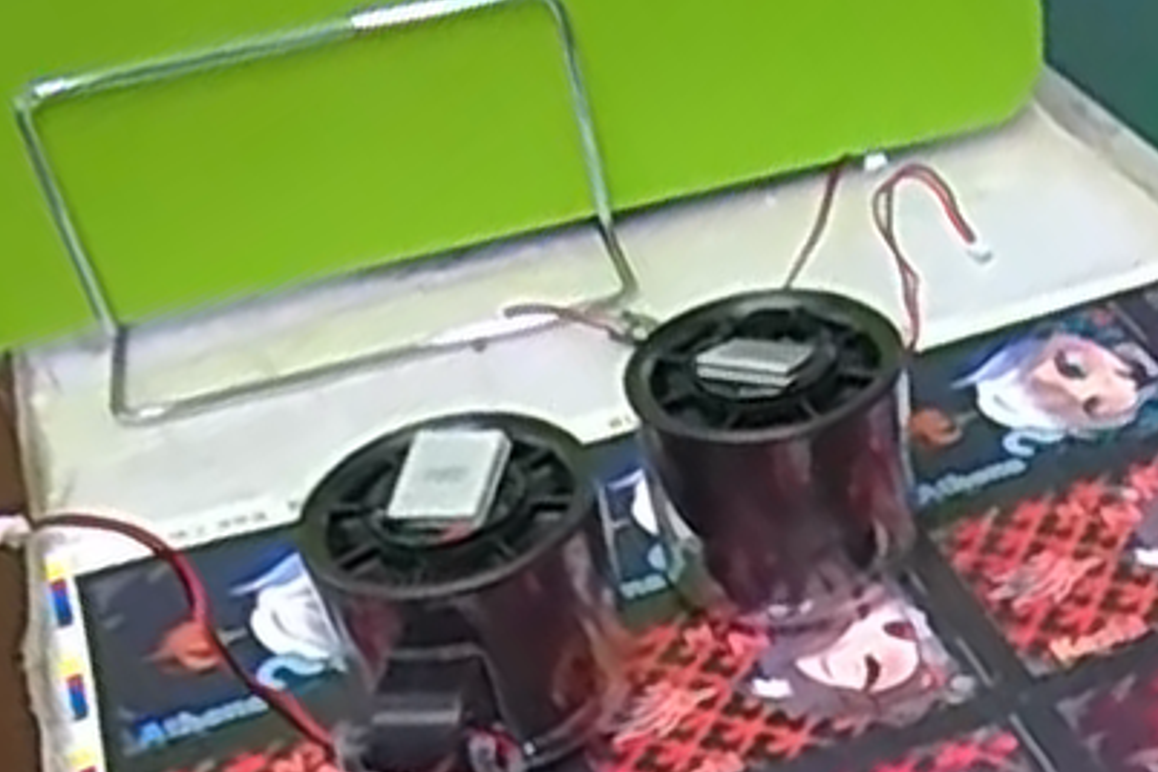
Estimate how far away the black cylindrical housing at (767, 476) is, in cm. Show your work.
Endpoints: (763, 289), (763, 625)
Real span ≈ 7.4 cm
Apparent span = 625 − 289 = 336 px
Focal length ≈ 1790 px
Depth = focal length × real span / apparent span = 1790 × 7.4 / 336 = 39.4 cm
